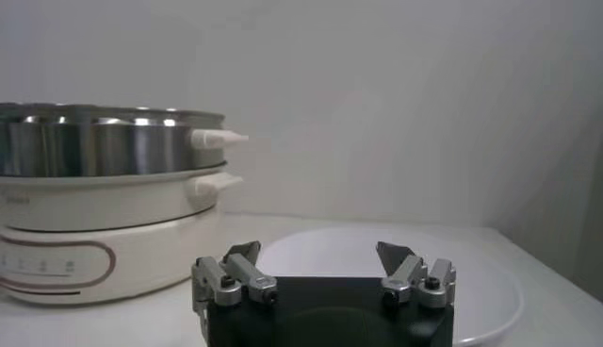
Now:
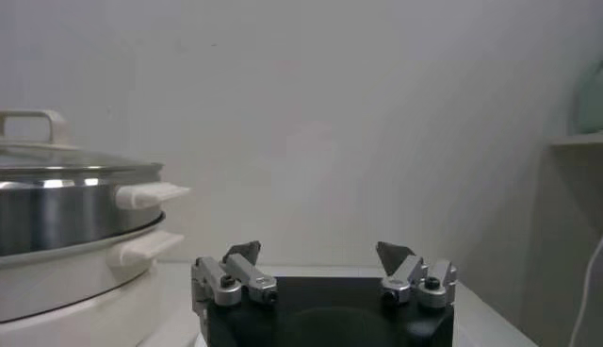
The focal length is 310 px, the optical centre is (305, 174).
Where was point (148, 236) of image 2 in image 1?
[216, 174]
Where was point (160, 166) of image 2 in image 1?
[222, 117]
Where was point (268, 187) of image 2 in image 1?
[317, 144]
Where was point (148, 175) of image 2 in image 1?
[214, 124]
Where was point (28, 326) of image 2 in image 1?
[131, 235]
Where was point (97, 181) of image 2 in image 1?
[174, 123]
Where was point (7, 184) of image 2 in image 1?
[108, 119]
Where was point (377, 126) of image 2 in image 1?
[426, 81]
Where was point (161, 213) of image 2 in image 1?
[224, 160]
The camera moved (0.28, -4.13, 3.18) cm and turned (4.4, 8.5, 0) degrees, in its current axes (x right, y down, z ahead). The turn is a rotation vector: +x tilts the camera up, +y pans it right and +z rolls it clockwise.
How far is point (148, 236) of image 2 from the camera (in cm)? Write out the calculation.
In image 1: (216, 174)
Lens distortion: small
Without the rotation = (216, 174) rotated by (-4.4, -8.5, 0) degrees = (163, 199)
Shift in y = 199 - 236 = -37 px
Pixels from centre = 199 - 174 = 25 px
Depth = (focal length · move down - pixels from centre · move ahead) / shift = (310 · (-4.13) - 25 · 3.18) / (-37) = (-1280.3 - 79.5) / (-37) = -1359.8 / (-37) = 36.8 cm
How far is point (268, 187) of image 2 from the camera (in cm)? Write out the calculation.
In image 1: (317, 144)
Lens distortion: small
Without the rotation = (317, 144) rotated by (-4.4, -8.5, 0) degrees = (271, 168)
Shift in y = 168 - 187 = -19 px
Pixels from centre = 168 - 174 = -6 px
Depth = (focal length · move down - pixels from centre · move ahead) / shift = (310 · (-4.13) - (-6) · 3.18) / (-19) = (-1280.3 - (-19.08)) / (-19) = -1261.22 / (-19) = 66.4 cm
